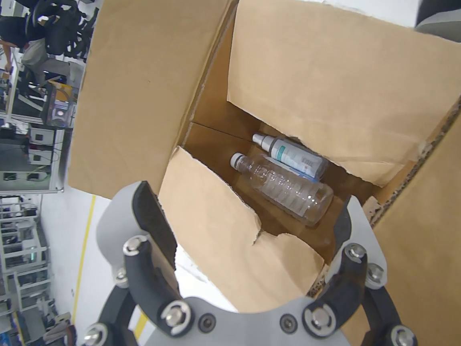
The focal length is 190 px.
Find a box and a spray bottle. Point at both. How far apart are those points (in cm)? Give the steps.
Box: at (321, 74), depth ≈ 18.0 cm
Spray bottle: at (292, 157), depth ≈ 30.0 cm
Offset across the image ≈ 6.2 cm
Depth offset = 30.0 - 18.0 = 12.0 cm
Straight-line distance = √(offset across the image² + depth offset²) = √(6.2² + 12.0²) = 13.5 cm
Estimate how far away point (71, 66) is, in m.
2.371
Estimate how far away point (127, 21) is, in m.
0.199
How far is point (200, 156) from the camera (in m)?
0.305
